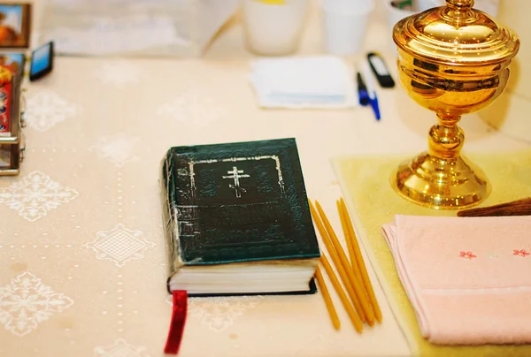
Seen from the camera, the chalice base lies at a depth of 1055 millimeters.
For the blue pen @ (371, 89) versus the red ribbon bookmark, closer to the camera is the red ribbon bookmark.
The depth of the spot at (191, 21) minus the depth of the spot at (467, 97) comes out to 440 millimeters.
The straight-line distance between the dark green book cover @ (235, 204) and the blue pen @ (371, 89) is 352 millimeters.
The chalice base @ (441, 182) and the red ribbon bookmark @ (177, 322) are 324 millimeters apart.
The segment joining the book spine @ (169, 216) and the spot at (191, 21) has a length of 531 millimeters.
Going straight from the spot at (467, 97) to the spot at (34, 287) covers 435 millimeters.
